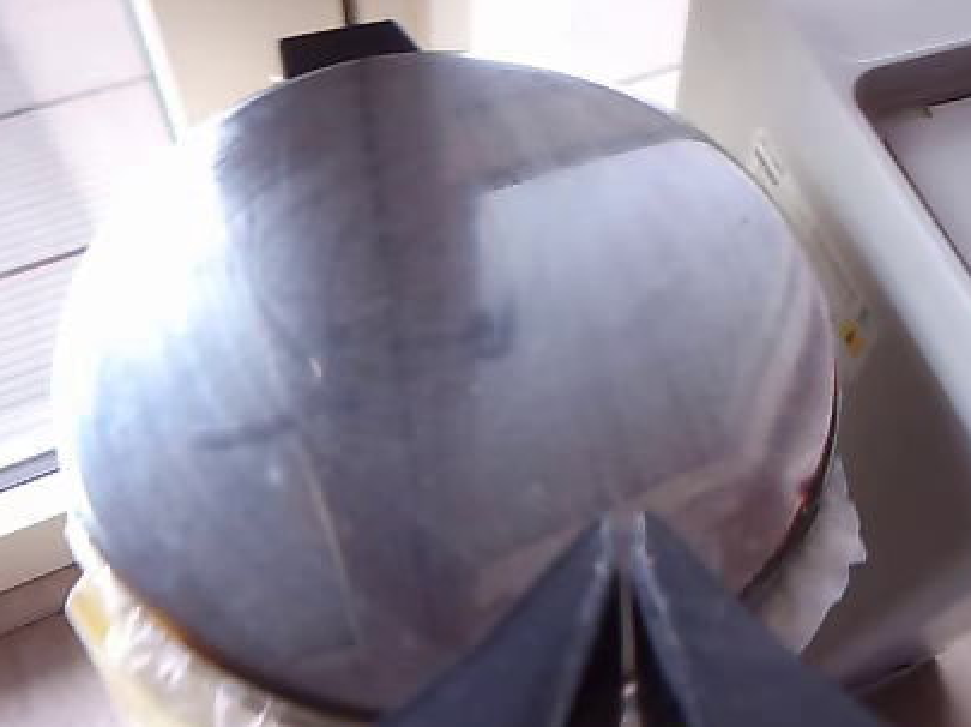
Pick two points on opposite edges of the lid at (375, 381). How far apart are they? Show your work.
Real size ≈ 27.7 cm
Opposite edges: (81, 483), (793, 238)
Size in the image = √((793 − 81)² + (483 − 238)²) = 753 px
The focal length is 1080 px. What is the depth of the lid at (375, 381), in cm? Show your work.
Distance from the camera = focal length × real size / size in the image = 1080 × 27.7 / 753 = 39.7 cm
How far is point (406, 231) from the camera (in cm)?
42.3
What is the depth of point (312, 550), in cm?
35.2
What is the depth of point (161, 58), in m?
0.582
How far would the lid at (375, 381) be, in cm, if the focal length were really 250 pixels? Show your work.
Distance from the camera = focal length × real size / size in the image = 250 × 27.7 / 753 = 9.2 cm
